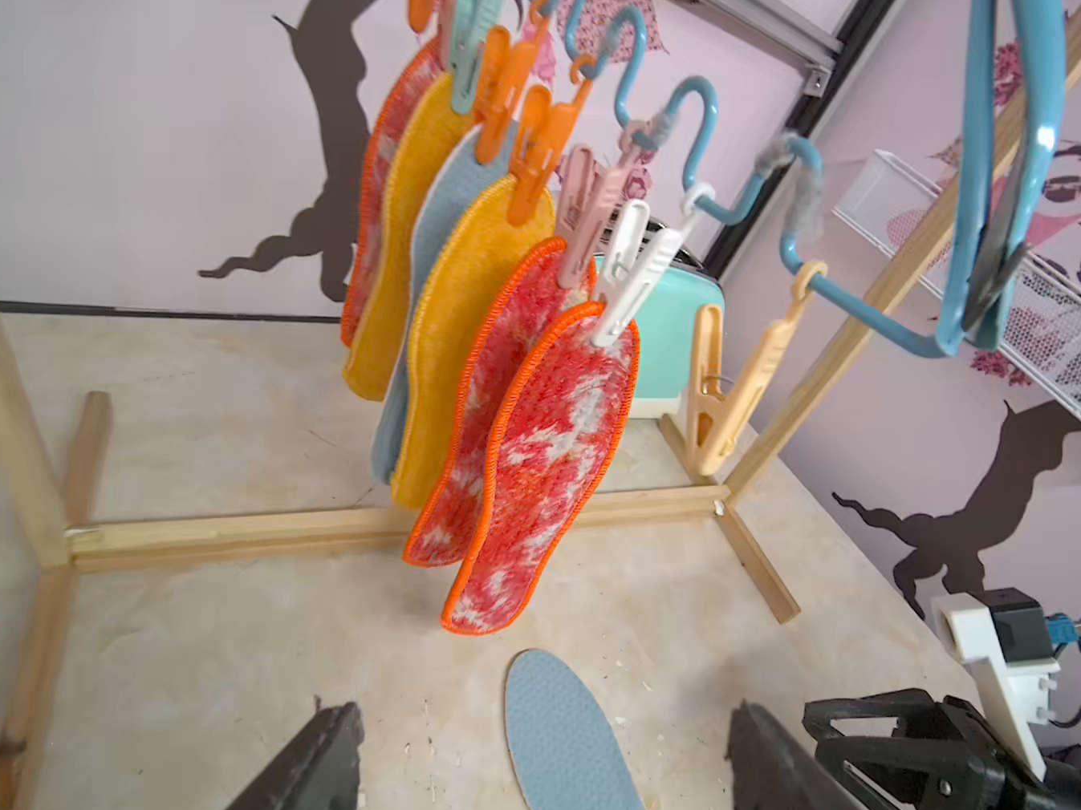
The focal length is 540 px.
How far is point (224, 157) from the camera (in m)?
0.495
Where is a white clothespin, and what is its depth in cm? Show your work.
Position in the image: (627, 281)
Edges: (611, 238), (663, 272)
Apparent size = sqrt((663 - 611)^2 + (272 - 238)^2) = 62 px
Real size ≈ 2.7 cm
Distance from the camera = focal length * real size / apparent size = 540 * 2.7 / 62 = 23.5 cm
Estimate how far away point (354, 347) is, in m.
0.345
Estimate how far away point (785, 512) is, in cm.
71.3
